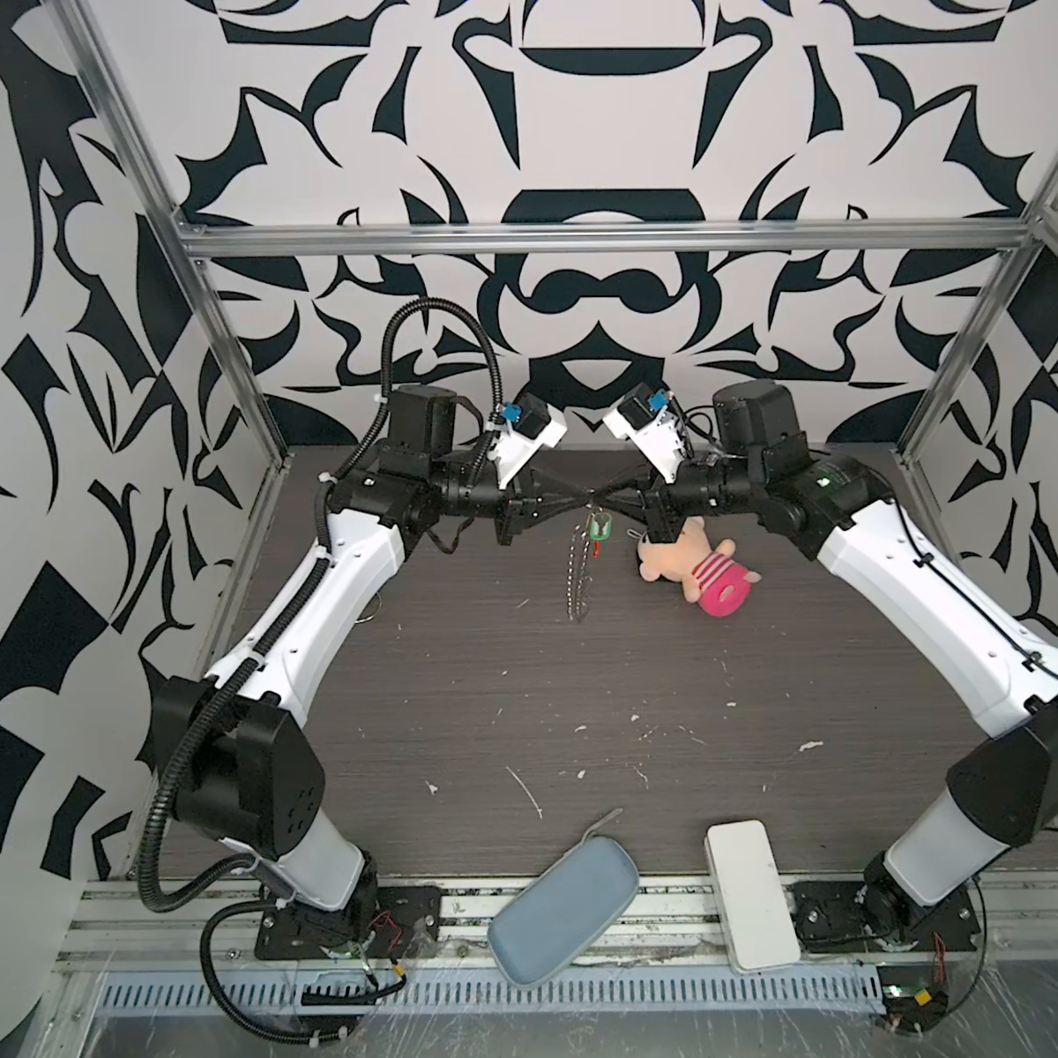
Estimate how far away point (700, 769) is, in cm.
87.6
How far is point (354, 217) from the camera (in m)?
0.953
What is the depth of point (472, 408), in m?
0.649
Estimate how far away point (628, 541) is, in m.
1.103
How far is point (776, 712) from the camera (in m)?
0.916
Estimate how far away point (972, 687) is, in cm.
47.3
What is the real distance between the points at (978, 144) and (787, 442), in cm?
62.9
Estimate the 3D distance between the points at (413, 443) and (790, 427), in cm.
34.1
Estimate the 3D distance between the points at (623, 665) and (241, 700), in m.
0.606
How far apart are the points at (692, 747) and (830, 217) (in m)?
0.771
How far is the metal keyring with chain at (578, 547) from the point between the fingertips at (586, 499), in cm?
8.1
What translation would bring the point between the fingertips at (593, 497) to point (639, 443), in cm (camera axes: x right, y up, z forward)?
4.0, 4.9, -8.7
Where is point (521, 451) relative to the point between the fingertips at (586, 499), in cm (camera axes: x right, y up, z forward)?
-6.7, 4.5, -7.4
